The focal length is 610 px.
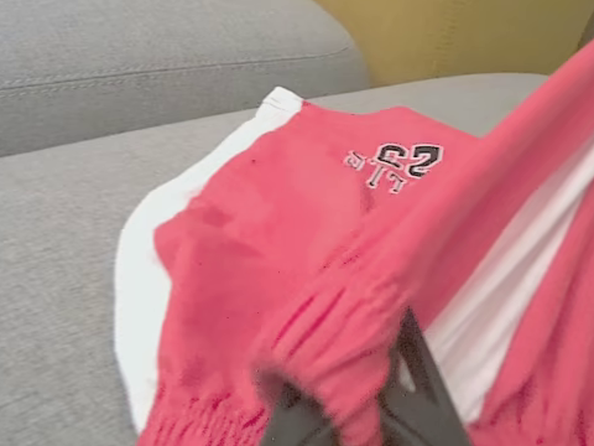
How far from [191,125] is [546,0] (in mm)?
506

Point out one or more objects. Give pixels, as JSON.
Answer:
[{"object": "gathered elastic waistband", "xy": [342, 349]}]

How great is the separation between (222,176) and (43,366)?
0.113 m

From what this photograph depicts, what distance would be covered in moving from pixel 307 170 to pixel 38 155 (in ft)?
0.422

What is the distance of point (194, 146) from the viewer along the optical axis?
32.4 cm

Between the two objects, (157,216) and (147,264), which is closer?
(147,264)

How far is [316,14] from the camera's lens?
0.620 metres

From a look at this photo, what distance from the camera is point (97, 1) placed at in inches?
19.61

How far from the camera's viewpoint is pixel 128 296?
0.214 metres

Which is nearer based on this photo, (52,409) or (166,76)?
(52,409)

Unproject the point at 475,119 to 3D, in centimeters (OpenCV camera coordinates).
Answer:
(12.3, -7.1, 41.1)

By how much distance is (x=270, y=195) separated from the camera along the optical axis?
25.5 centimetres

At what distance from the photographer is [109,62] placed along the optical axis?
0.466 m

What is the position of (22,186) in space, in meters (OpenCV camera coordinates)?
(-0.118, -0.015, 0.276)

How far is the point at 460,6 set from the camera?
2.048ft

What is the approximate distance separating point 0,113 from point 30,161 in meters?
0.149

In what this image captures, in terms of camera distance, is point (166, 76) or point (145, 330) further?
point (166, 76)

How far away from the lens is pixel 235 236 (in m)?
0.221
